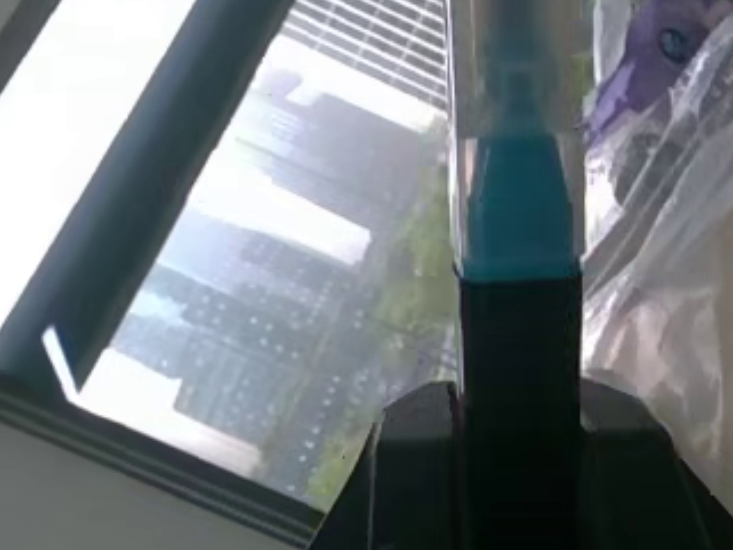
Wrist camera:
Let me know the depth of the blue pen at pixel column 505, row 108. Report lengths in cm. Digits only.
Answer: 7.8
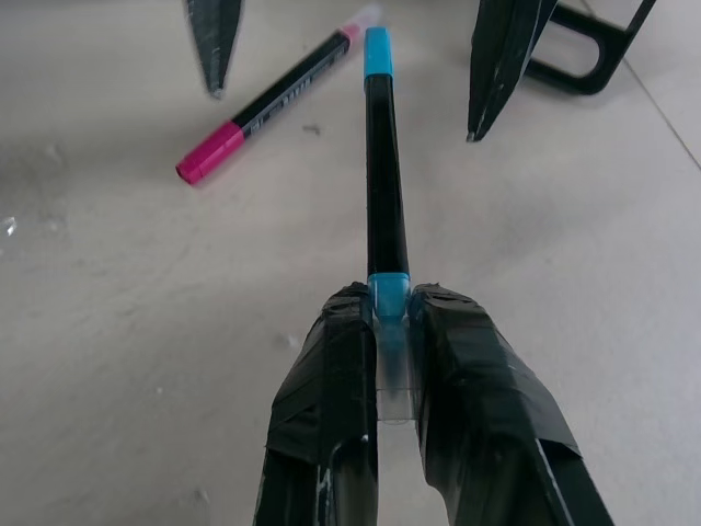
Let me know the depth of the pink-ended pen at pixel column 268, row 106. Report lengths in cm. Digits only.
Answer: 19.3
